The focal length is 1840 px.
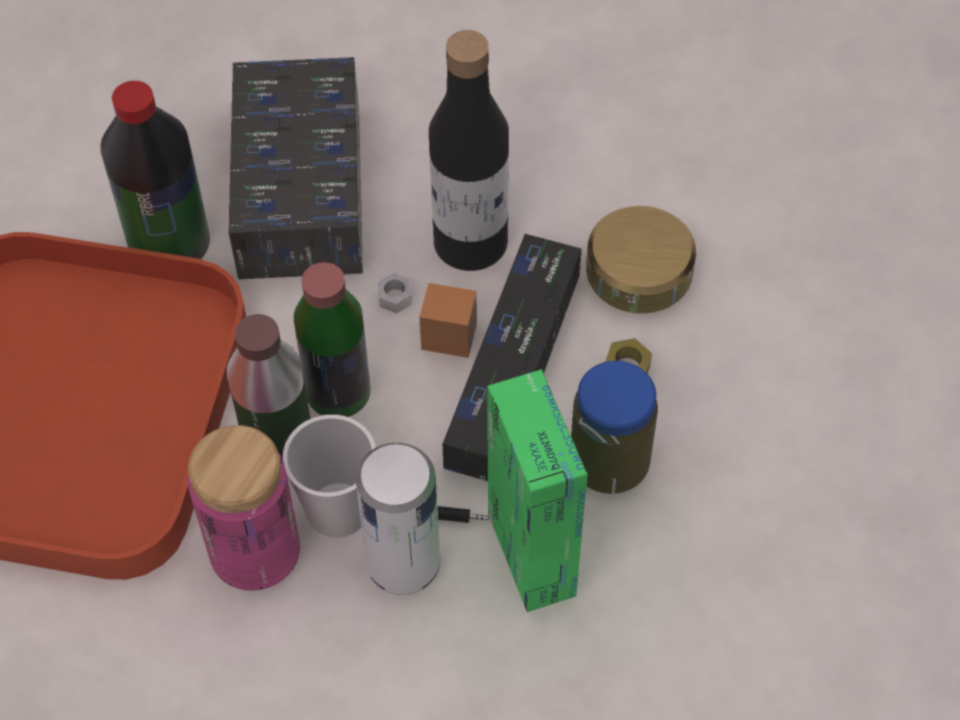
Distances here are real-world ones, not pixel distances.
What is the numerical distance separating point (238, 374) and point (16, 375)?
236mm

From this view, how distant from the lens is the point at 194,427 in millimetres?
1383

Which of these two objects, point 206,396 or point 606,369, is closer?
point 606,369

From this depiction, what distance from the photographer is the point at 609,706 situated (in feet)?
4.153

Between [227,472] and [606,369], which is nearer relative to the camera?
[227,472]

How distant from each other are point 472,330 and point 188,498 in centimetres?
25.3

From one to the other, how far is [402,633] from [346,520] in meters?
0.089

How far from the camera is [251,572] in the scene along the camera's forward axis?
128.3 centimetres

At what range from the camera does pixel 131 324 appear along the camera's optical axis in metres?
1.433

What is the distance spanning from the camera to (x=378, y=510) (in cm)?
120.3

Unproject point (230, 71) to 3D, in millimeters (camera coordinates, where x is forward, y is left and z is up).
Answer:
(1574, 214, 247)

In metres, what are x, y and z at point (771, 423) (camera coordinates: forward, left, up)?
(1.385, -0.220, -0.048)

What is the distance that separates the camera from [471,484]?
1.359 m

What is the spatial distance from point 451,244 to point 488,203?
0.199ft

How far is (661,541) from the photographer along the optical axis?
133.3cm

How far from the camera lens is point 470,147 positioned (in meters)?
1.337
